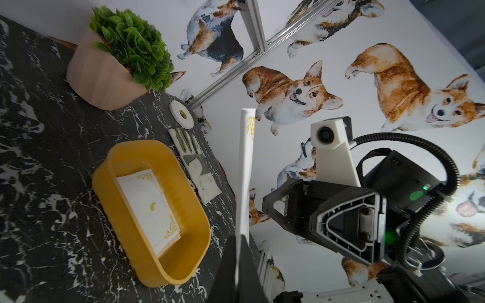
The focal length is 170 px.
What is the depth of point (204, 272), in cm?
39.2
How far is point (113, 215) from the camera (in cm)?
25.9
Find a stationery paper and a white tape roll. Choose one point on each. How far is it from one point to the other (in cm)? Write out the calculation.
Stationery paper: pixel (142, 190), depth ≈ 32.4 cm
White tape roll: pixel (180, 112), depth ≈ 67.0 cm
Offset across the image ≈ 20.9 cm
Depth offset = 67.0 − 32.4 = 34.6 cm
Distance = √(offset across the image² + depth offset²) = √(20.9² + 34.6²) = 40.4 cm
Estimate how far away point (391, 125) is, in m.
0.620
